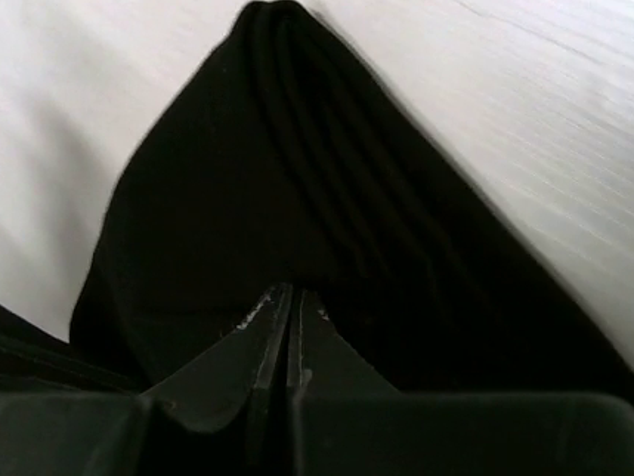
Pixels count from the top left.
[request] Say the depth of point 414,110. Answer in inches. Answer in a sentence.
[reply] The estimated depth of point 414,110 from the camera is 6 inches.
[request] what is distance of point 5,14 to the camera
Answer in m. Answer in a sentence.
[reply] The distance between the lens and point 5,14 is 0.27 meters.
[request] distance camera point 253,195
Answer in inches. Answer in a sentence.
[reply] The distance between the lens and point 253,195 is 7 inches.
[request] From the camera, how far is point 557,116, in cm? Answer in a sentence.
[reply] The camera sees point 557,116 at a depth of 12 centimeters.
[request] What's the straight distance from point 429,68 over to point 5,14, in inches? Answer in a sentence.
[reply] Point 429,68 and point 5,14 are 9 inches apart.
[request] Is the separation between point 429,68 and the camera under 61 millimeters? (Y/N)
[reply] N
